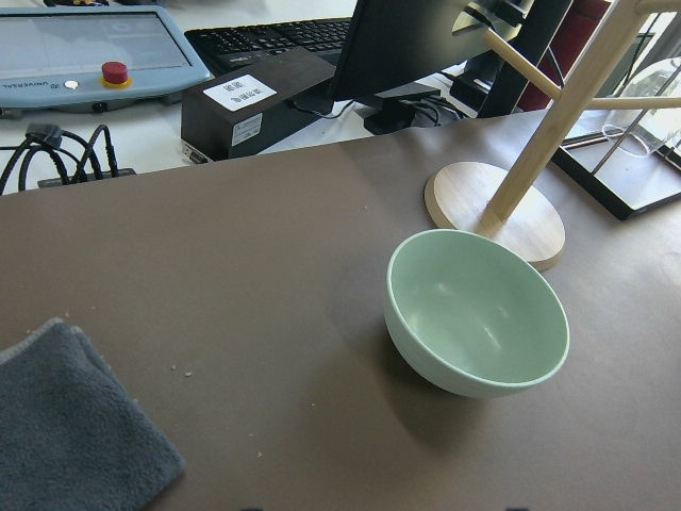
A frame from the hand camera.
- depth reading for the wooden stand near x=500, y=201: 48.1 centimetres
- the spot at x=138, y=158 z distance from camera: 57.4 centimetres
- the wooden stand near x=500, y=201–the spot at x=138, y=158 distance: 40.7 centimetres
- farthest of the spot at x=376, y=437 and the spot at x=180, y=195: The spot at x=180, y=195
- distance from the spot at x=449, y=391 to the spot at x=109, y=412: 20.4 centimetres
